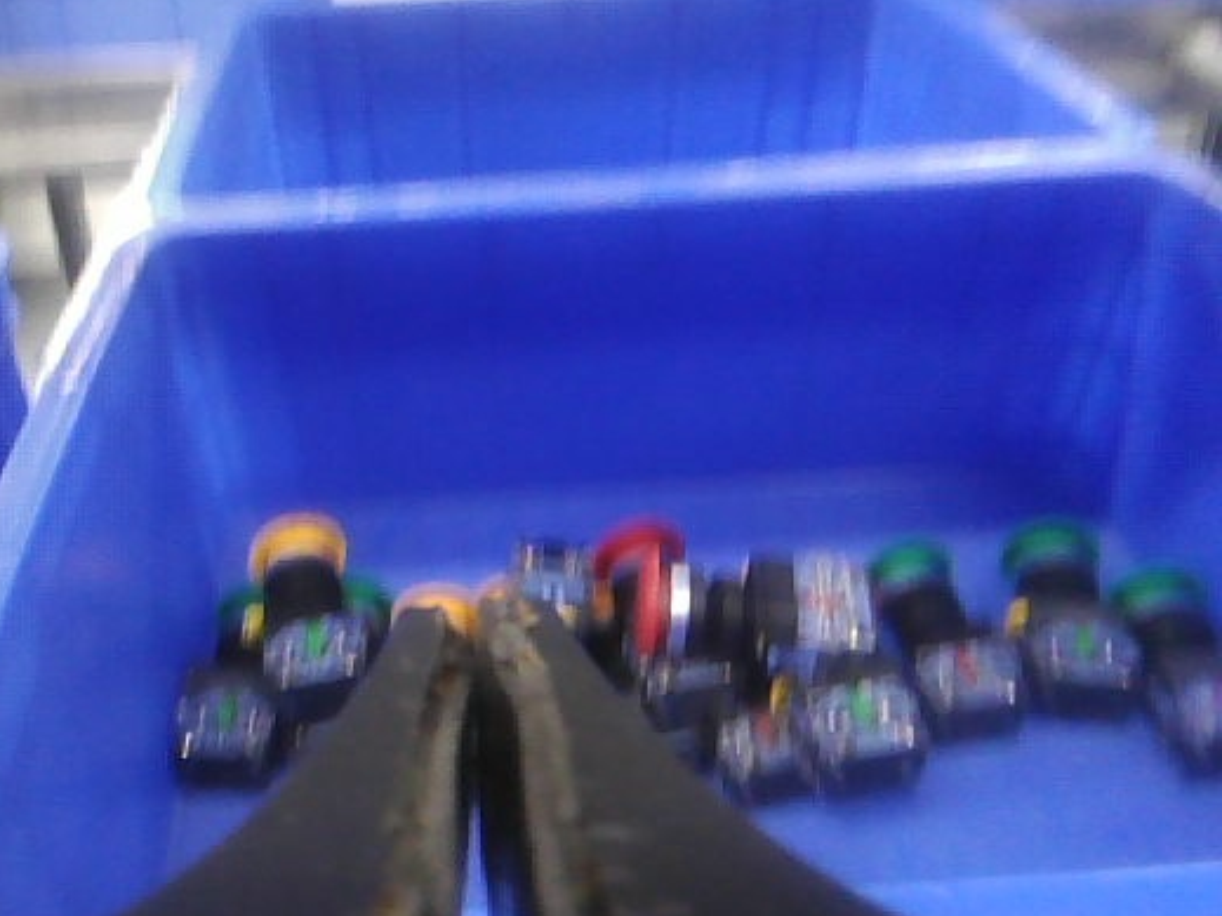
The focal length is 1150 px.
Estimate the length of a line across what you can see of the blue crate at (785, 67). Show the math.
Physical span ≈ 43.4 cm
Edge pixels: (177, 112), (1039, 45)
Apparent span = sqrt((1039 - 177)^2 + (112 - 45)^2) = 865 px
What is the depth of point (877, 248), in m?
0.476
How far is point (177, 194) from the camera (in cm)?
49.5
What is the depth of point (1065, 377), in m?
0.516
